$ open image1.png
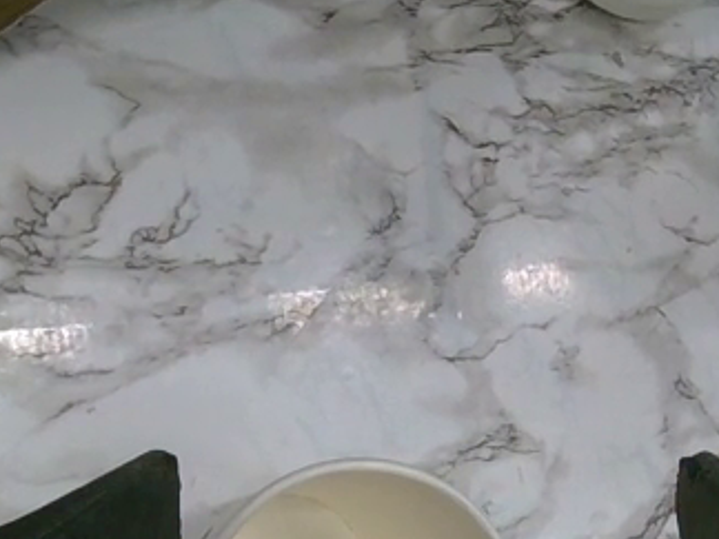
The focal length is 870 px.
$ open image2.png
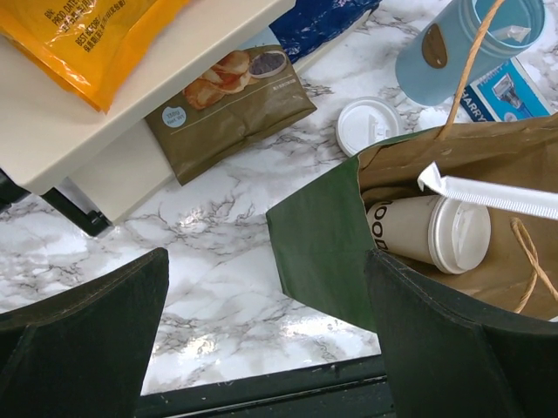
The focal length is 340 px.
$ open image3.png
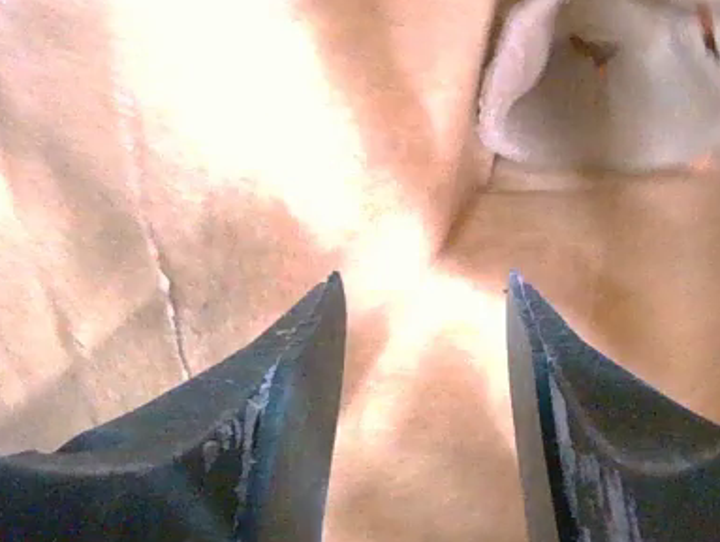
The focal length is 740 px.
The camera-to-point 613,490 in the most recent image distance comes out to 5.7 cm.
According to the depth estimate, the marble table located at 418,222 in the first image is 35.2 cm from the camera.
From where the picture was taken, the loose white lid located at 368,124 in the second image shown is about 48.3 cm away.
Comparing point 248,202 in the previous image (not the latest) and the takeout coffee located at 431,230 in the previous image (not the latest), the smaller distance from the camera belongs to the takeout coffee located at 431,230 in the previous image (not the latest).
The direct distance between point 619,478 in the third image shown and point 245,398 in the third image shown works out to 5.1 cm.
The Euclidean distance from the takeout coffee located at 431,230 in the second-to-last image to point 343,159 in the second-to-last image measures 18.9 cm.
